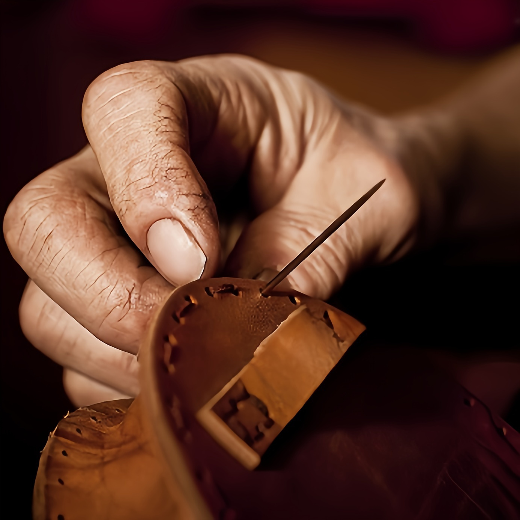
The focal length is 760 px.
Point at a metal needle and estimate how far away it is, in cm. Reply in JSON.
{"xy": [321, 238], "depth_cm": 16.3}
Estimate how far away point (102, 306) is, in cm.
17.9
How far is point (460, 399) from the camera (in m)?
0.17
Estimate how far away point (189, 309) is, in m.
0.15
